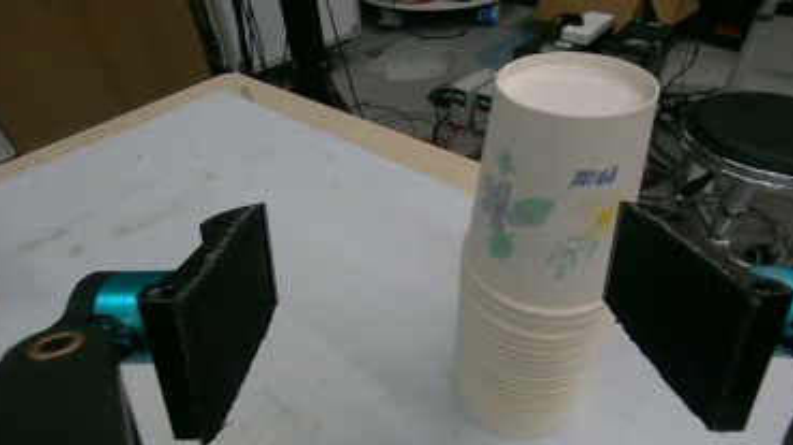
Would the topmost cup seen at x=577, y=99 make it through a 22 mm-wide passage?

No.

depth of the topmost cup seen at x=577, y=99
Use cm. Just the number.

15.6

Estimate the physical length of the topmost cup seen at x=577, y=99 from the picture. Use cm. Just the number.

9.9

